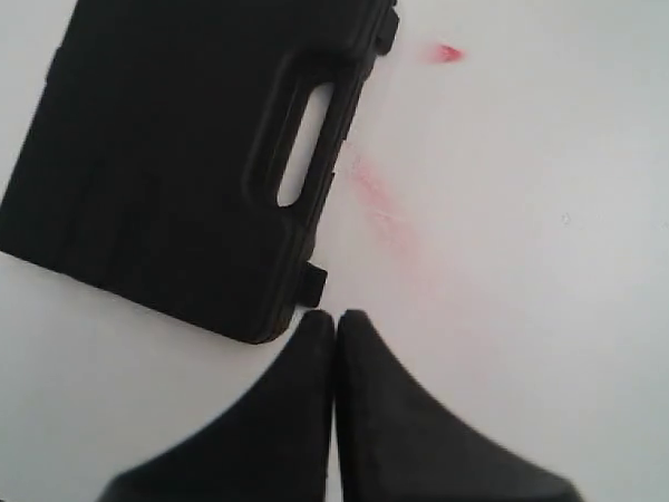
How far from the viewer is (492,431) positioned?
356 millimetres

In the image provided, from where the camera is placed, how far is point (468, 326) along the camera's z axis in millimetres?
364

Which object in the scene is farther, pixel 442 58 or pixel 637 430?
pixel 442 58

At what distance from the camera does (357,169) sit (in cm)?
39.0

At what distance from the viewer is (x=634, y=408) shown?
340mm

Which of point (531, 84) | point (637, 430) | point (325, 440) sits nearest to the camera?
point (325, 440)

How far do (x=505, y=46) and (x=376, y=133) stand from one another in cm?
10.5

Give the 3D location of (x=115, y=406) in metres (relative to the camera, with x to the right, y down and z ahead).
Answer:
(-0.162, 0.115, 0.414)

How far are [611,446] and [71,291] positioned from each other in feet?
1.282

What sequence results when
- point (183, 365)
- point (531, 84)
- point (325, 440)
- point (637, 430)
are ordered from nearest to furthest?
point (325, 440) → point (637, 430) → point (531, 84) → point (183, 365)

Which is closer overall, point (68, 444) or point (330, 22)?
point (330, 22)

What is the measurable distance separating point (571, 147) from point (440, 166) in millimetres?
84

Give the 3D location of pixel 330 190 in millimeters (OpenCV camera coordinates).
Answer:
(-3, -44, 393)

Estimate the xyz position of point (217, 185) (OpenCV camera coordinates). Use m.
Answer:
(-0.075, -0.042, 0.352)

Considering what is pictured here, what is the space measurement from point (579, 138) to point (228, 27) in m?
0.242

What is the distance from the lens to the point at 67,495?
0.417 m

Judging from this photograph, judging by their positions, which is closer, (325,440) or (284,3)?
(325,440)

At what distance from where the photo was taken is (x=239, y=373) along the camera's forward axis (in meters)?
0.396

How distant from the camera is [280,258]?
1.089ft

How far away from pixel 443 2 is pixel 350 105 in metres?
0.109

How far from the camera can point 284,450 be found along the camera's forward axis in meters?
0.065

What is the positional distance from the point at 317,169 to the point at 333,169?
0.159 ft

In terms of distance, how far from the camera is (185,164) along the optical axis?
0.359 m
